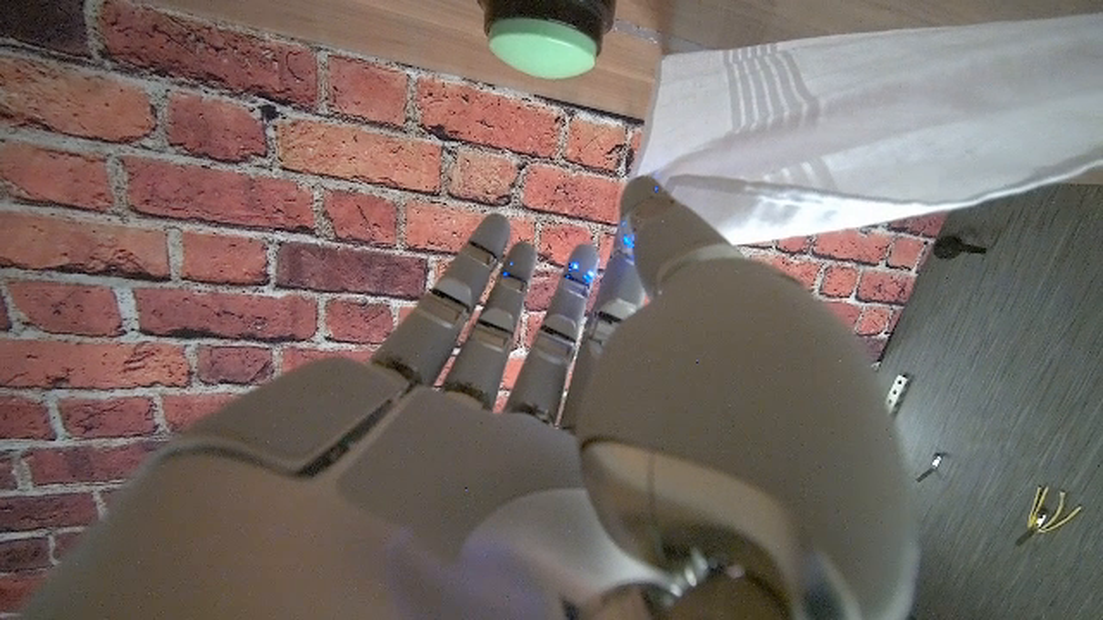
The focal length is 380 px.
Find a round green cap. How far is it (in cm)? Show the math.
Position in the image: (543, 37)
Edge pixels: (492, 44), (597, 53)
Size in the image = sqrt((597 - 492)^2 + (53 - 44)^2) = 105 px
Actual size: about 6.6 cm
Distance from the camera = focal length * actual size / size in the image = 380 * 6.6 / 105 = 23.9 cm
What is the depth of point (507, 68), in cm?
41.3
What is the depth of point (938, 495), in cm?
149.7
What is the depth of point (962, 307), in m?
1.470
